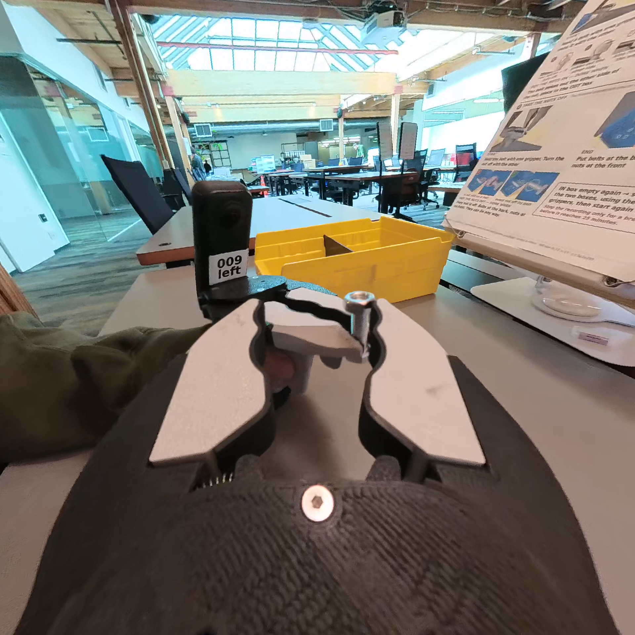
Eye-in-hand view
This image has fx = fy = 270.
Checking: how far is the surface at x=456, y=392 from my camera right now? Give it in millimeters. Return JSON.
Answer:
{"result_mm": 78}
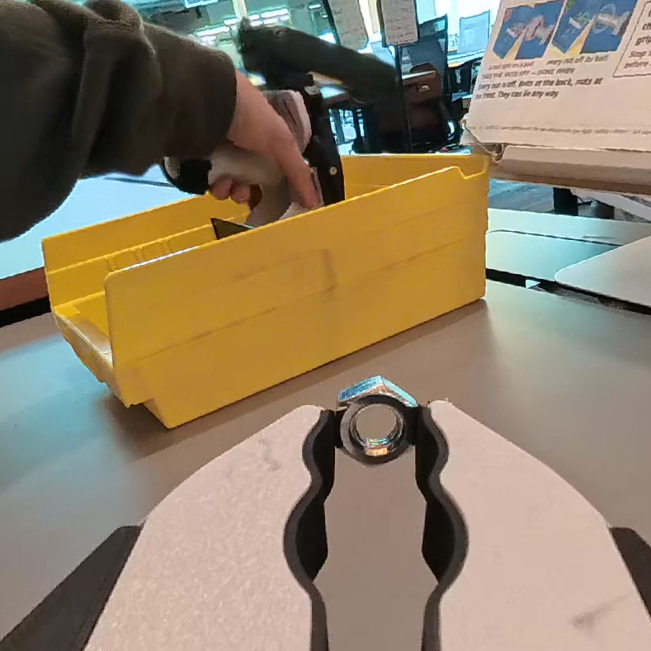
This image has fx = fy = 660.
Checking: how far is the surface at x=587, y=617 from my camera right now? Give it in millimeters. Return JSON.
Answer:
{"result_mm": 72}
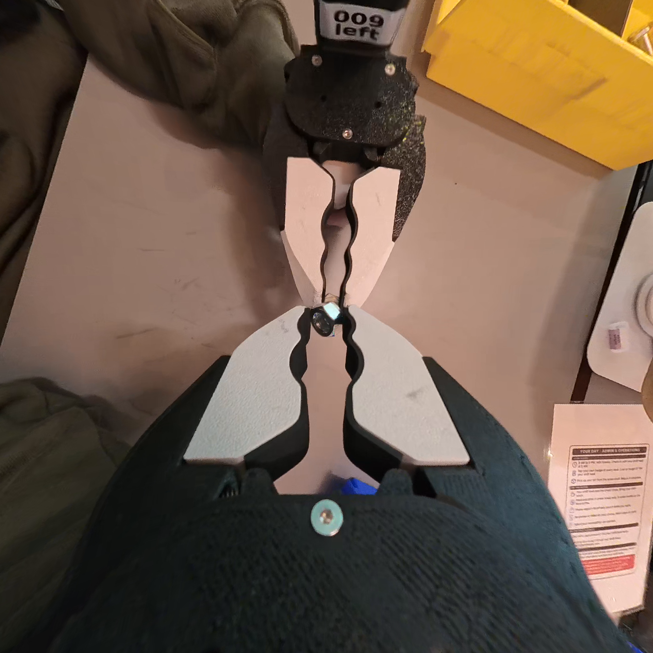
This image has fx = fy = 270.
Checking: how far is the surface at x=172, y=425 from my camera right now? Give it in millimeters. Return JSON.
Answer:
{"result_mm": 71}
